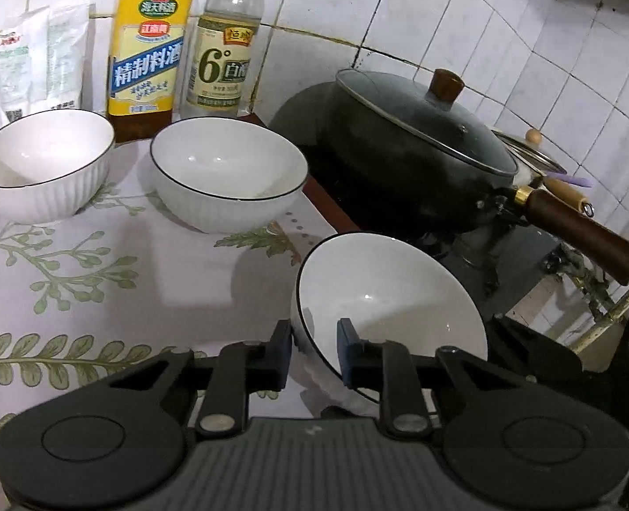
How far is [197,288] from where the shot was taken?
0.680 ft

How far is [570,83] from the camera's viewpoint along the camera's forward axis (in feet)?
1.95

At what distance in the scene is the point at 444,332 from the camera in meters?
0.19

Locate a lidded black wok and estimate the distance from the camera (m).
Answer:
(418,147), 0.276 m

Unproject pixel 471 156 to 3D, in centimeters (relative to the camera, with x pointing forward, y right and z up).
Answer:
(27.1, 14.6, 9.1)

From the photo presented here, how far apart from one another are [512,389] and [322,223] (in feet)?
0.81

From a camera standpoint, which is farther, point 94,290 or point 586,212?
point 586,212

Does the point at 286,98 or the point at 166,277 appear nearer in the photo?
the point at 166,277

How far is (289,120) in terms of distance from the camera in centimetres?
47.6

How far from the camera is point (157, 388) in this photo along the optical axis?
6.9 centimetres

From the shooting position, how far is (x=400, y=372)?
0.08 m

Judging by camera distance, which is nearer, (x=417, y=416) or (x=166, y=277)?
(x=417, y=416)

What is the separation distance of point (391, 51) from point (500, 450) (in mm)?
570

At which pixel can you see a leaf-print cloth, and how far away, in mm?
(88, 288), 174 mm

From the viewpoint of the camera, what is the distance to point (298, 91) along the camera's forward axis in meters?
0.44

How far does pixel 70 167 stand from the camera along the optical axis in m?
0.21

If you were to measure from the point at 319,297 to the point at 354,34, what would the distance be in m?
0.42

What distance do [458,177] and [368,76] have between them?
0.18m

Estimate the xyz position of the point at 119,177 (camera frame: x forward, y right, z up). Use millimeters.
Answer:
(253, -176, 70)
